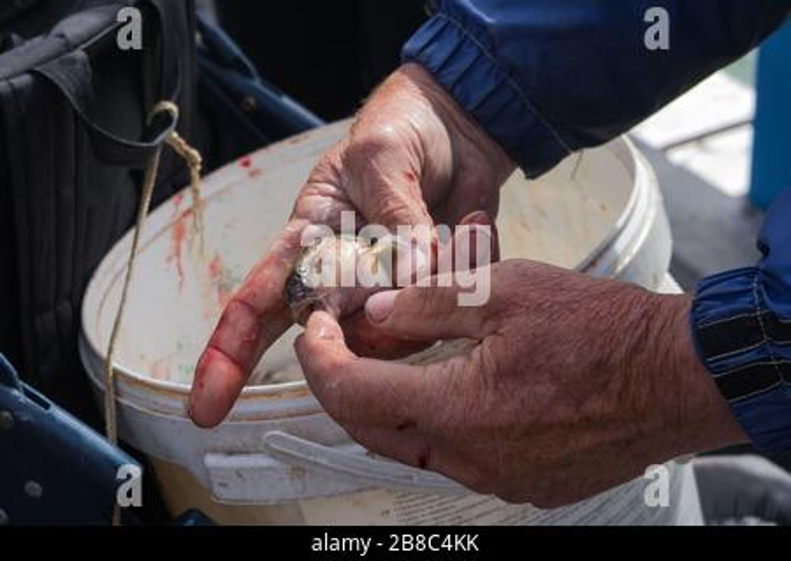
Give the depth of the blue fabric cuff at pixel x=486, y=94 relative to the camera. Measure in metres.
Somewhere near 0.879 metres.
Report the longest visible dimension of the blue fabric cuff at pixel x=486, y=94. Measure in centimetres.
That's around 9.6 centimetres.
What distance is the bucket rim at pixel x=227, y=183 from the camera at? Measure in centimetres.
The camera is 97.6 centimetres from the bucket rim at pixel x=227, y=183.
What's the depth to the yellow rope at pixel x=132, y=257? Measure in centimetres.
I'd say 87.5 centimetres.
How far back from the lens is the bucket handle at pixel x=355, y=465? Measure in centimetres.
Maybe 80.4 centimetres.
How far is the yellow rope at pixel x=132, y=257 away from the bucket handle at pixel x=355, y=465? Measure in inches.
Just about 6.4 inches.
